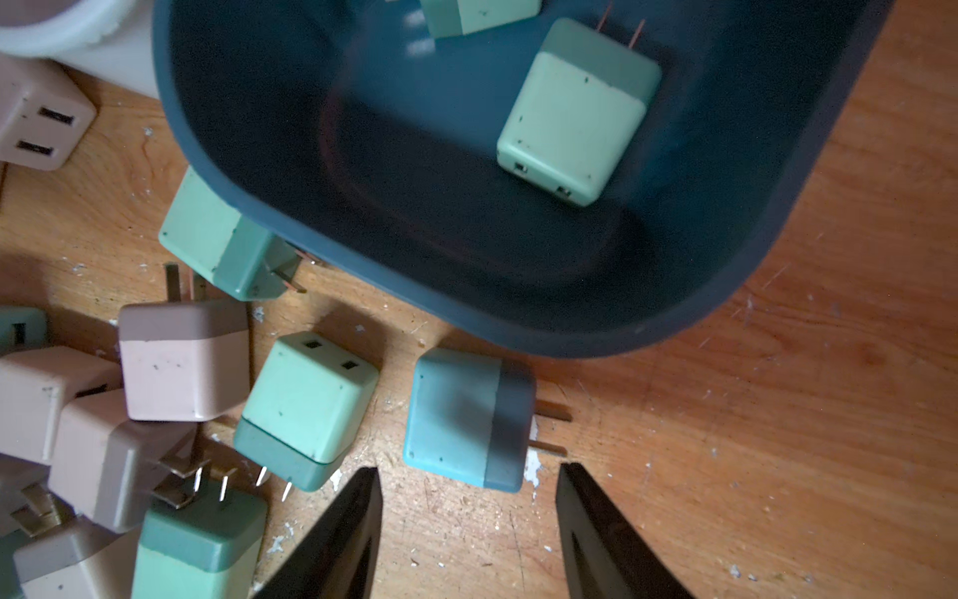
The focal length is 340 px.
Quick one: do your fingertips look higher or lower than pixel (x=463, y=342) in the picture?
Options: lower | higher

lower

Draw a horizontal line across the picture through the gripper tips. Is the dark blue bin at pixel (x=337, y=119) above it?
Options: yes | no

yes

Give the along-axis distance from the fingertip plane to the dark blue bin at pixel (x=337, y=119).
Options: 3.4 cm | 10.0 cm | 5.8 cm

10.0 cm

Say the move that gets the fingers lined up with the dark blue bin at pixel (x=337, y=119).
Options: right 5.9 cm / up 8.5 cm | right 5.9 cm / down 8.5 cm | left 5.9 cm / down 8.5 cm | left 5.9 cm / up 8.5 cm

left 5.9 cm / up 8.5 cm

